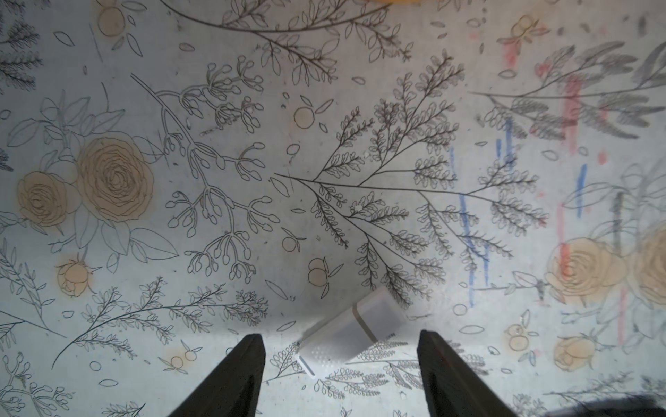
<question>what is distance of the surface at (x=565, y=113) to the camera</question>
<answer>Depth: 0.096 m.</answer>
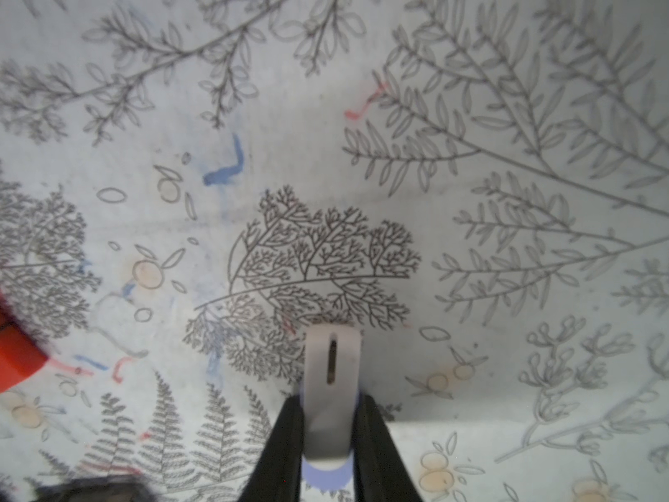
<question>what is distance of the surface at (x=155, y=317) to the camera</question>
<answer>Depth: 0.088 m.</answer>
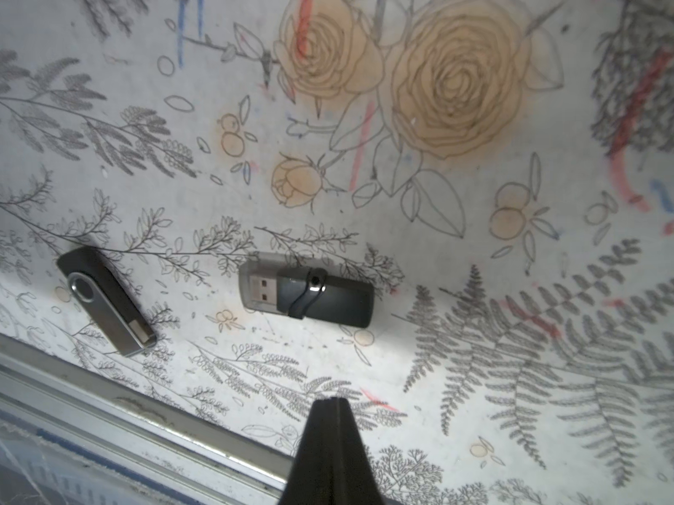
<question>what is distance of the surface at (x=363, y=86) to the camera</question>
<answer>Depth: 0.089 m.</answer>
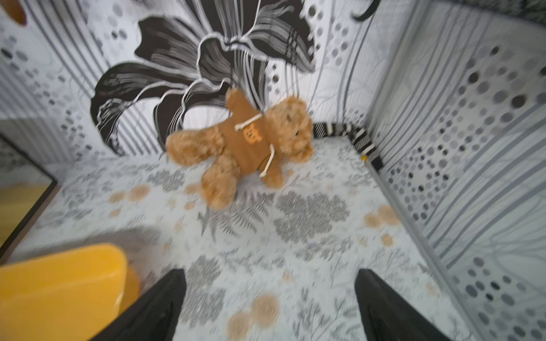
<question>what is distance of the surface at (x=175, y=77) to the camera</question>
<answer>Depth: 0.392 m.</answer>
